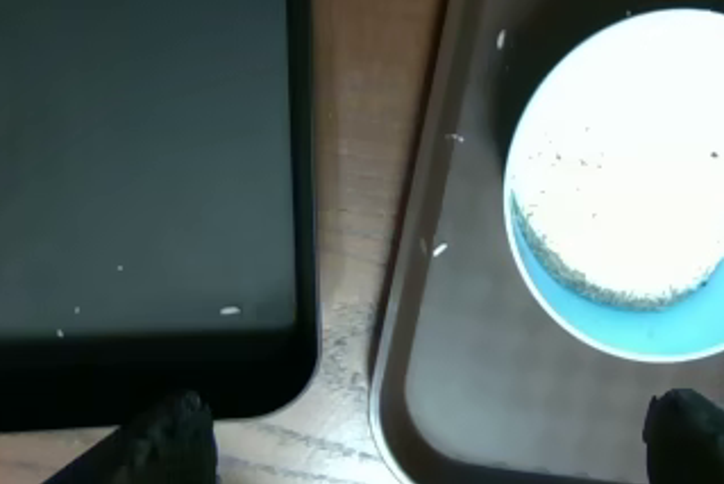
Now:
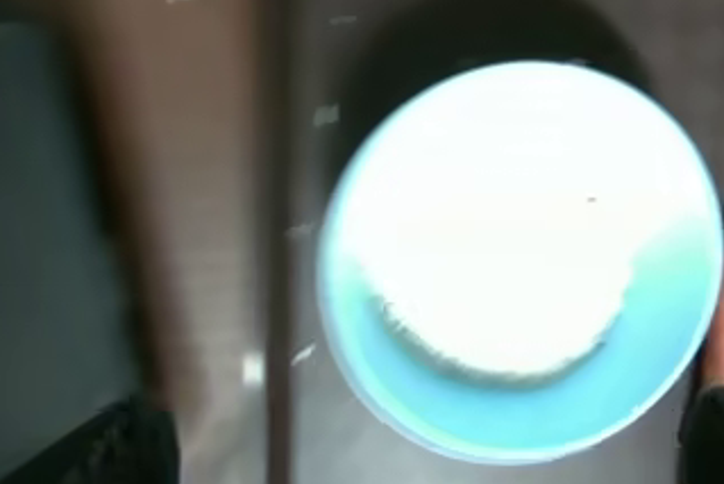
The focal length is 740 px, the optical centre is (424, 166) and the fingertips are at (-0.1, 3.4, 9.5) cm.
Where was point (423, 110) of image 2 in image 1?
[605, 44]
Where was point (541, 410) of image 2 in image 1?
[645, 328]
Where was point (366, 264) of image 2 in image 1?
[517, 175]
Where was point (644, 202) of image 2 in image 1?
out of view
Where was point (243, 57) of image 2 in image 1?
out of view
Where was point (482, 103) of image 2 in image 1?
[656, 47]
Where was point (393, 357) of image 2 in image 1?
[534, 262]
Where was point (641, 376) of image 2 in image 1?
out of view
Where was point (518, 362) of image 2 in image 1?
[633, 285]
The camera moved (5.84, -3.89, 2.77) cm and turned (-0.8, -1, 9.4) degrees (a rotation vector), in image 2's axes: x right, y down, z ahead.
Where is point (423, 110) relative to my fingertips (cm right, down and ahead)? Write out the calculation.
In image 1: (605, 44)
Lens distortion: small
Without the rotation = (605, 44) rotated by (0.8, 1, -9.4) degrees = (596, 4)
Disparity in x = 596 - 423 = 173 px
Pixels from centre = 596 - 424 = 172 px
Depth = (focal length · move right - pixels from centre · move ahead) / disparity = (740 · 5.84 - 172 · 2.77) / 173 = (4321.6 - 476.44) / 173 = 3845.16 / 173 = 22.2 cm
Right of the camera = (x - centre x) · depth / focal length = (423 - 424) · 22.2 / 740 = 0.0 cm
Down from the camera = (y - centre y) · depth / focal length = (110 - 166) · 22.2 / 740 = -1.7 cm
From the fingertips = (right, down, depth) - fingertips = (0.0, -1.7, 22.2) - (-0.1, 3.4, 9.5) = (0.1, -5.1, 12.7) cm
Between the fingers? no
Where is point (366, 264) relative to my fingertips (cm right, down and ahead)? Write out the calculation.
In image 1: (517, 175)
Lens distortion: small
Without the rotation = (517, 175) rotated by (0.8, 1, -9.4) degrees = (529, 148)
Disparity in x = 529 - 366 = 163 px
Pixels from centre = 529 - 424 = 105 px
Depth = (focal length · move right - pixels from centre · move ahead) / disparity = (740 · 5.84 - 105 · 2.77) / 163 = (4321.6 - 290.85) / 163 = 4030.75 / 163 = 24.7 cm
Right of the camera = (x - centre x) · depth / focal length = (366 - 424) · 24.7 / 740 = -1.9 cm
Down from the camera = (y - centre y) · depth / focal length = (264 - 166) · 24.7 / 740 = 3.3 cm
From the fingertips = (right, down, depth) - fingertips = (-1.9, 3.3, 24.7) - (-0.1, 3.4, 9.5) = (-1.8, -0.1, 15.2) cm
Between the fingers? no
